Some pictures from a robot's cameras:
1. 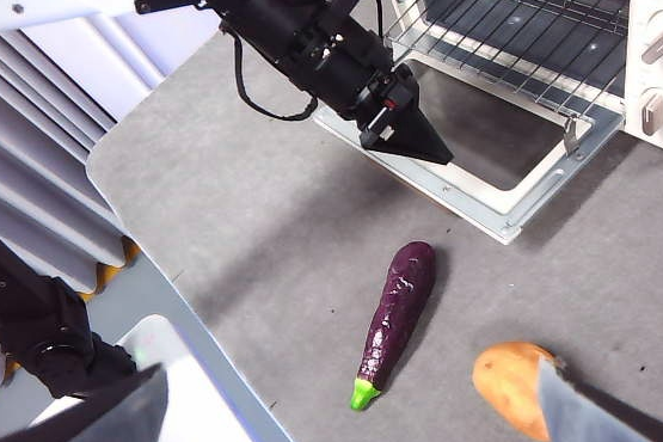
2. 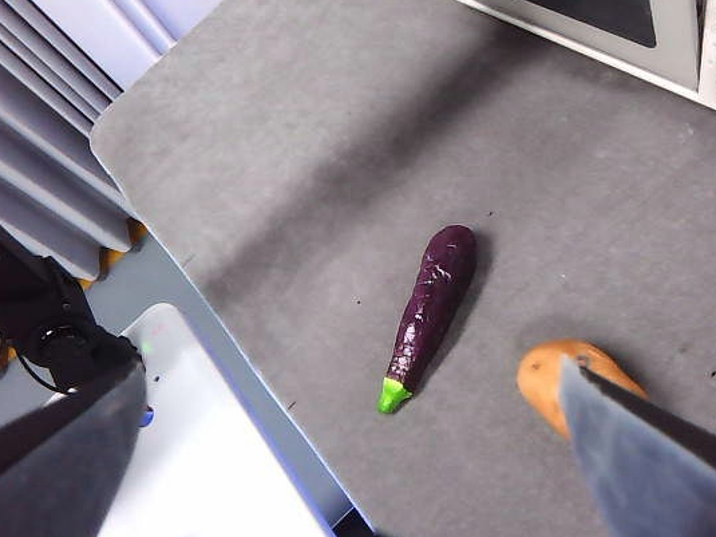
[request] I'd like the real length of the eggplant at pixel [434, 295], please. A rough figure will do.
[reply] roughly 16 centimeters
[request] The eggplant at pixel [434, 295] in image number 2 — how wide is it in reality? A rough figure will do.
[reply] roughly 4 centimeters
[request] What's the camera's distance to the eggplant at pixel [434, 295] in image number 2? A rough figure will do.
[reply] roughly 49 centimeters
